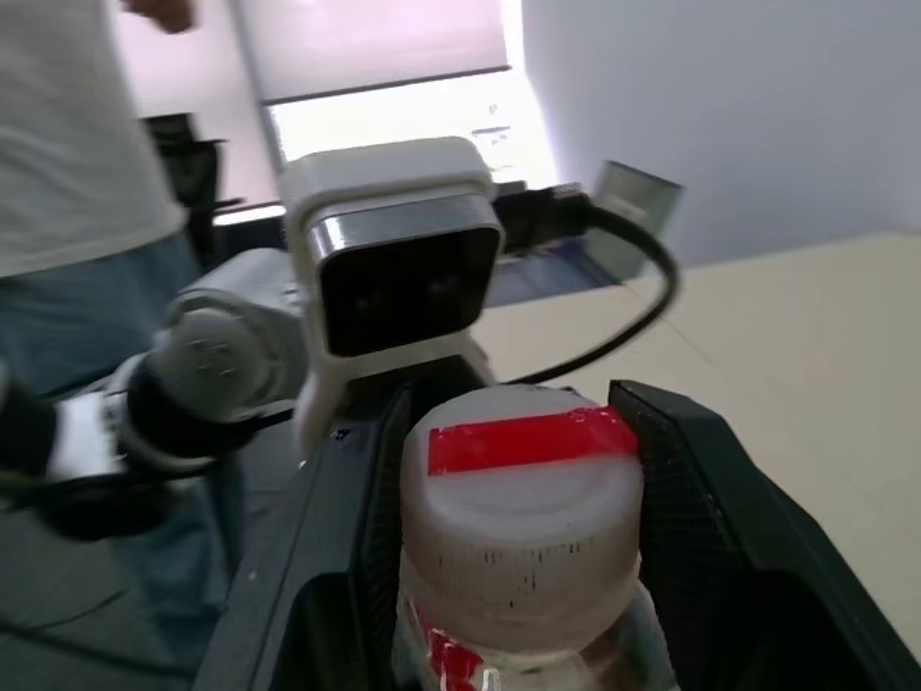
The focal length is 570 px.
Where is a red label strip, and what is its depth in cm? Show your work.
Pixel: (580, 432)
Edge pixels: (429, 450), (631, 429)
Apparent span = √((631 - 429)² + (450 - 429)²) = 203 px
Physical span ≈ 3.0 cm
Depth = focal length · physical span / apparent span = 570 · 3.0 / 203 = 8.4 cm
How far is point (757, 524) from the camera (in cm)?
6.2
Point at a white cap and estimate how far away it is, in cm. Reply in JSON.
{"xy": [523, 553], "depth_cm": 7.5}
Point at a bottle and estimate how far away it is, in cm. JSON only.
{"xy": [523, 596], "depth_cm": 7.6}
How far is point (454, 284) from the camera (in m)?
0.12
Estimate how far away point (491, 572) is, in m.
0.08
